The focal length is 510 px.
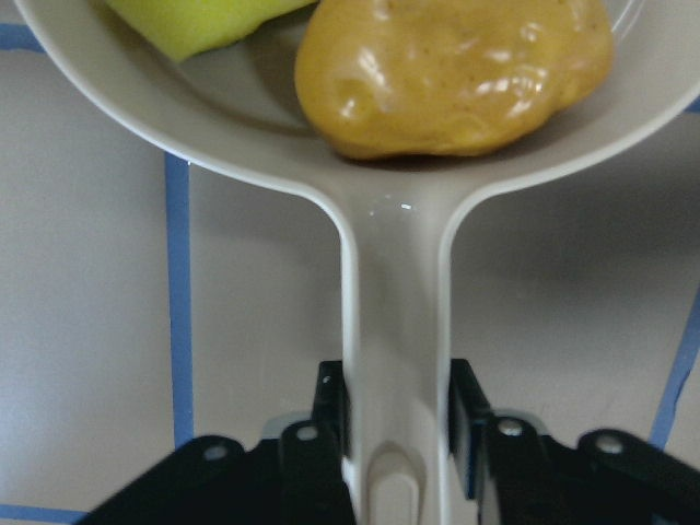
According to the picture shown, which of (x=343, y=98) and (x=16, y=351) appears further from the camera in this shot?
(x=16, y=351)

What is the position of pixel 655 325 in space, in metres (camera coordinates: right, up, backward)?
(0.137, -0.030, -0.235)

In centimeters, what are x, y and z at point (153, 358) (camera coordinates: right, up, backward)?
(-9.7, -4.6, -24.2)

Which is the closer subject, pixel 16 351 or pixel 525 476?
pixel 525 476

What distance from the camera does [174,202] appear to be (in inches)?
8.59

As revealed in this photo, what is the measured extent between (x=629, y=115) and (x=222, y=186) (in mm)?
152

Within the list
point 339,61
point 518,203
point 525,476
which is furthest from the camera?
point 518,203

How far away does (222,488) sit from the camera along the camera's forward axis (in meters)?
0.099

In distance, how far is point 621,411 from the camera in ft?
0.820

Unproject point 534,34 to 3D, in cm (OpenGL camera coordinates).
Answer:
(4.7, 6.1, -13.8)

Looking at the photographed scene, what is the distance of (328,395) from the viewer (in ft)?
0.430

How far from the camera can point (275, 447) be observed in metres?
0.106

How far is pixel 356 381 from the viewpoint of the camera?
0.142 metres

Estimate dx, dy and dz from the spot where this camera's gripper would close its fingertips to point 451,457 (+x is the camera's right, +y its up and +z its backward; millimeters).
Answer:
(19, -27, -12)

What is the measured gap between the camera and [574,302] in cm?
23.2

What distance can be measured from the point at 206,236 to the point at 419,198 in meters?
0.115

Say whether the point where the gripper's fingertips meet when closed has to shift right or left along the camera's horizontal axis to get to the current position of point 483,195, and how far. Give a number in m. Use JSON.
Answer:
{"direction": "right", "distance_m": 0.022}

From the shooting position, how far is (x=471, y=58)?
138 millimetres

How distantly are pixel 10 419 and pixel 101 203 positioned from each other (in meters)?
0.126

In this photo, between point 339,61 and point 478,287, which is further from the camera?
point 478,287

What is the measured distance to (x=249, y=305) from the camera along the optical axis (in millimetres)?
233

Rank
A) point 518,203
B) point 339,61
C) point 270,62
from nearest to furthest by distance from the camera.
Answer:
1. point 339,61
2. point 270,62
3. point 518,203

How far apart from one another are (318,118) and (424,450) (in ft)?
0.329

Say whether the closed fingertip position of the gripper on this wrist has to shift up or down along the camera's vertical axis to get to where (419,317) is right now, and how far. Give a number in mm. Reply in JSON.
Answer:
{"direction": "up", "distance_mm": 23}

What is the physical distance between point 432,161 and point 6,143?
178mm

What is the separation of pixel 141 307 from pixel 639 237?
224mm

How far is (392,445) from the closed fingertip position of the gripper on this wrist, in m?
0.021
